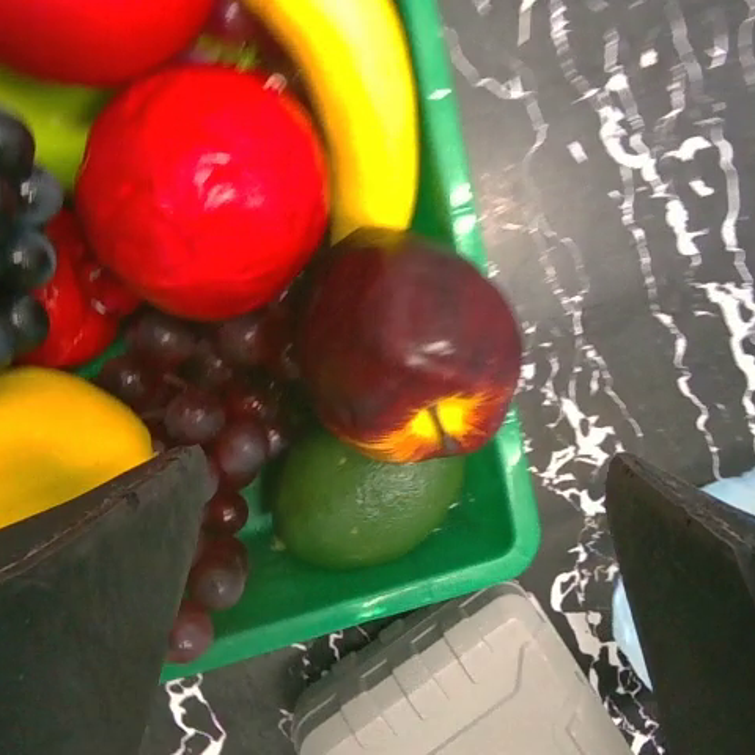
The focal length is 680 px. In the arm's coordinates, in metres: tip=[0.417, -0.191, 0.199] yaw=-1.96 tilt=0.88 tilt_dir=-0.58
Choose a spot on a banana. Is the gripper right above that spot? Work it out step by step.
Banana: pixel (338, 35)
Going straight down, the gripper lands at: (357, 437)
Error right in the picture: about -0.005 m
Error up in the picture: about 0.126 m
Picture right, in the arm's axes = (cos(yaw), sin(yaw)) = (cos(-1.96), sin(-1.96)) = (-0.379, -0.925)
Picture up, in the arm's axes = (-sin(yaw), cos(yaw)) = (0.925, -0.379)
Move = error right * picture right + error up * picture up = -0.005 * (-0.379, -0.925) + 0.126 * (0.925, -0.379) = (0.118, -0.043) m
Target = tip + move = (0.417, -0.191) + (0.118, -0.043) = (0.535, -0.234) m
Length of the move = sqrt(0.118^2 + (-0.043)^2) = 0.126 m
Lined up (within 0.02 m)? 0.126 >= 0.02, so no
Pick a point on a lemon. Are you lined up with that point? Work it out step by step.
Lemon: pixel (29, 439)
Going straight down, the gripper lands at: (357, 437)
Error right in the picture: about -0.094 m
Error up in the picture: about 0.002 m
Picture right, in the arm's axes = (cos(yaw), sin(yaw)) = (cos(-1.96), sin(-1.96)) = (-0.379, -0.925)
Picture up, in the arm's axes = (-sin(yaw), cos(yaw)) = (0.925, -0.379)
Move = error right * picture right + error up * picture up = -0.094 * (-0.379, -0.925) + 0.002 * (0.925, -0.379) = (0.037, 0.086) m
Target = tip + move = (0.417, -0.191) + (0.037, 0.086) = (0.454, -0.105) m
Length of the move = sqrt(0.037^2 + 0.086^2) = 0.094 m
Lined up (within 0.02 m)? 0.094 >= 0.02, so no
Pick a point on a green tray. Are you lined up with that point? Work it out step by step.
Green tray: pixel (305, 601)
Going straight down, the gripper lands at: (357, 437)
Error right in the picture: about -0.012 m
Error up in the picture: about -0.068 m
Picture right, in the arm's axes = (cos(yaw), sin(yaw)) = (cos(-1.96), sin(-1.96)) = (-0.379, -0.925)
Picture up, in the arm's axes = (-sin(yaw), cos(yaw)) = (0.925, -0.379)
Move = error right * picture right + error up * picture up = -0.012 * (-0.379, -0.925) + (-0.068) * (0.925, -0.379) = (-0.058, 0.037) m
Target = tip + move = (0.417, -0.191) + (-0.058, 0.037) = (0.359, -0.154) m
Length of the move = sqrt((-0.058)^2 + 0.037^2) = 0.069 m
Lined up (within 0.02 m)? 0.069 >= 0.02, so no
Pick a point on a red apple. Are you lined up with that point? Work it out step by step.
Red apple: pixel (408, 338)
Going straight down, the gripper lands at: (357, 437)
Error right in the picture: about 0.013 m
Error up in the picture: about 0.030 m
Picture right, in the arm's axes = (cos(yaw), sin(yaw)) = (cos(-1.96), sin(-1.96)) = (-0.379, -0.925)
Picture up, in the arm's axes = (-sin(yaw), cos(yaw)) = (0.925, -0.379)
Move = error right * picture right + error up * picture up = 0.013 * (-0.379, -0.925) + 0.030 * (0.925, -0.379) = (0.023, -0.023) m
Target = tip + move = (0.417, -0.191) + (0.023, -0.023) = (0.440, -0.214) m
Length of the move = sqrt(0.023^2 + (-0.023)^2) = 0.033 m
Lined up (within 0.02 m)? 0.033 >= 0.02, so no
